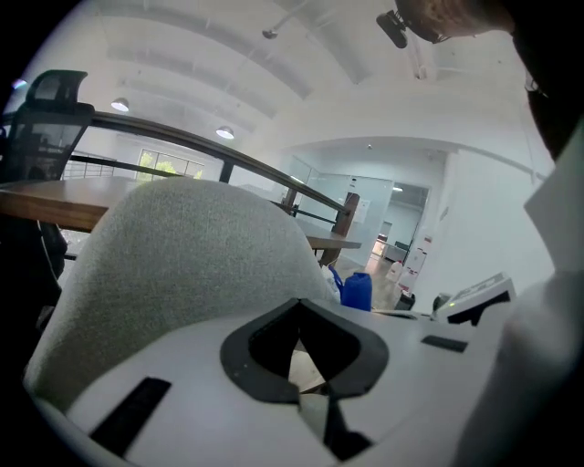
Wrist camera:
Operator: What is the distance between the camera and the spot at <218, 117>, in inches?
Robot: Roughly 141.9 in.
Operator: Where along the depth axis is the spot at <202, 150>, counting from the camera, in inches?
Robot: Roughly 22.7 in.
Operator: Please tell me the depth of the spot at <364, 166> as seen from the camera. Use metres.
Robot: Roughly 3.455 m.
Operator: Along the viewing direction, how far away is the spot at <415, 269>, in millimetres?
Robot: Roughly 1948 mm.
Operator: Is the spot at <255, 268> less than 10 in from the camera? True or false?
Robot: True.
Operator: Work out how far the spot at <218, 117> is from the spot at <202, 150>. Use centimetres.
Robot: Roughly 519.5 cm.
